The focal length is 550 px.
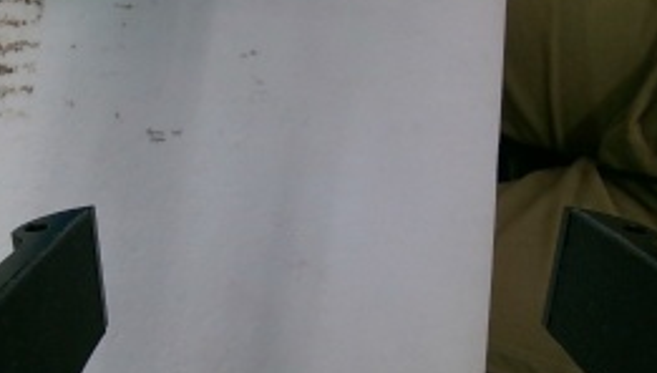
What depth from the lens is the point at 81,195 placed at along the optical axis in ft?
0.81

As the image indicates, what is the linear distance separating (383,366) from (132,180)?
0.480ft

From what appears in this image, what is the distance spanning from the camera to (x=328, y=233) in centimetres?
25.7

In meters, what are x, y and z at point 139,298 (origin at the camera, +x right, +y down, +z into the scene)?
(-0.088, 0.052, 0.244)

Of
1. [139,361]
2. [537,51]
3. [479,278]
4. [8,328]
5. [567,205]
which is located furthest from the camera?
[537,51]

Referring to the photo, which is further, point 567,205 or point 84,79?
point 567,205

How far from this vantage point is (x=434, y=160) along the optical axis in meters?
0.27

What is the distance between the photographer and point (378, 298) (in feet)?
0.84

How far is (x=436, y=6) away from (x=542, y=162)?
0.850 feet

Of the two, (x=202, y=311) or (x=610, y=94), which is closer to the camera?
(x=202, y=311)

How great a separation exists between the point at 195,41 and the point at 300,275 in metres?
0.12

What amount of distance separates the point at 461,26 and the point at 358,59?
53mm

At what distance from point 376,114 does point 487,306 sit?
10.4cm

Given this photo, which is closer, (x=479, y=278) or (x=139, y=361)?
(x=139, y=361)

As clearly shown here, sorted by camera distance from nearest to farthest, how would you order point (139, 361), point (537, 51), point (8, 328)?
1. point (8, 328)
2. point (139, 361)
3. point (537, 51)

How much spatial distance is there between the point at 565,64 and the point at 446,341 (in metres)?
0.27

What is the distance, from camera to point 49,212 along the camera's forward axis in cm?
24.4

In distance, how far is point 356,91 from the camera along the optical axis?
0.27 meters

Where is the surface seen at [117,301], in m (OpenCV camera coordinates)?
(-0.098, 0.053, 0.242)

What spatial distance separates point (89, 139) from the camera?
0.25m

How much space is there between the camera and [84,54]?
0.837 ft

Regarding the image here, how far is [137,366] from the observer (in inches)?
9.43

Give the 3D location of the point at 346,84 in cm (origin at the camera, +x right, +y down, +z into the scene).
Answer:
(0.8, -4.8, 26.7)
